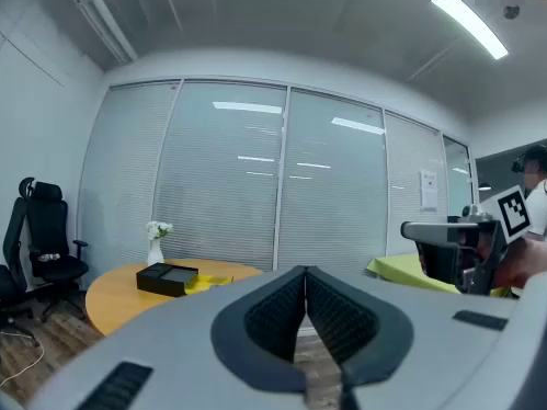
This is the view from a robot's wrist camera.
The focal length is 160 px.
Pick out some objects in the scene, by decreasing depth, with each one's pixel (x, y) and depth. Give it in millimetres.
- white paper sheet: [429, 188], 1758 mm
- yellow object: [402, 269], 1097 mm
- white flower: [155, 229], 764 mm
- white vase: [155, 255], 759 mm
- yellow object: [201, 283], 741 mm
- black box: [168, 280], 568 mm

